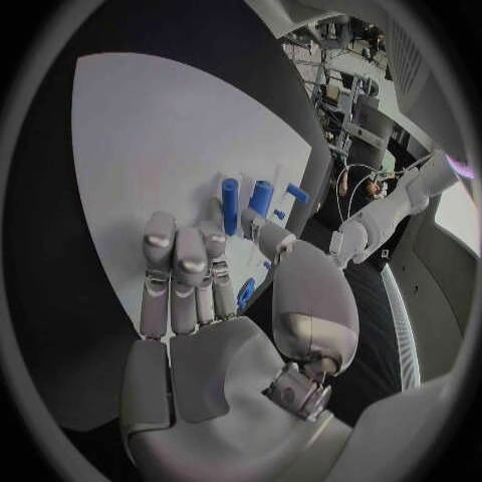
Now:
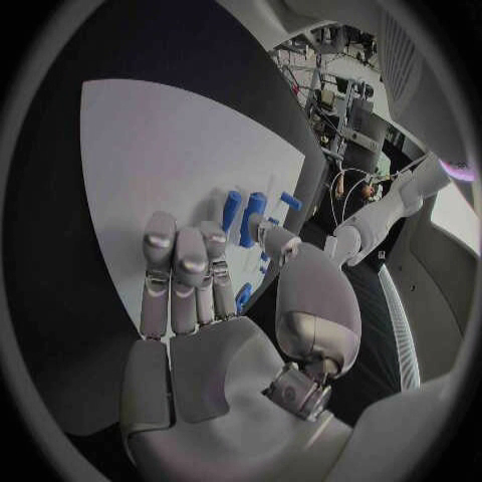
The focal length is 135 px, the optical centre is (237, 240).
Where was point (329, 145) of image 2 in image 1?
[334, 140]
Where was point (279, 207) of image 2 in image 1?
[285, 198]
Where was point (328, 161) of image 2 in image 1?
[333, 157]
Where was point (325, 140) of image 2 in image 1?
[330, 135]
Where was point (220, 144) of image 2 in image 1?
[225, 126]
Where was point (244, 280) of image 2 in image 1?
[248, 275]
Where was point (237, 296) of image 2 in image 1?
[240, 292]
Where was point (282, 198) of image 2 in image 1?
[288, 189]
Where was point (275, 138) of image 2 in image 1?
[282, 125]
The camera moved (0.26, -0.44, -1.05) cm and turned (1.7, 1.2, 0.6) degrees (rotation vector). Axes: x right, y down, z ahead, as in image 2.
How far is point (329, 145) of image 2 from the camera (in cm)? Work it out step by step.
In image 1: (334, 140)
Lens distortion: too large to triangulate
Depth ≈ 137.2 cm
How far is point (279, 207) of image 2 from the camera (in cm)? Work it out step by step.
In image 1: (285, 198)
Lens distortion: too large to triangulate
Depth ≈ 29.8 cm
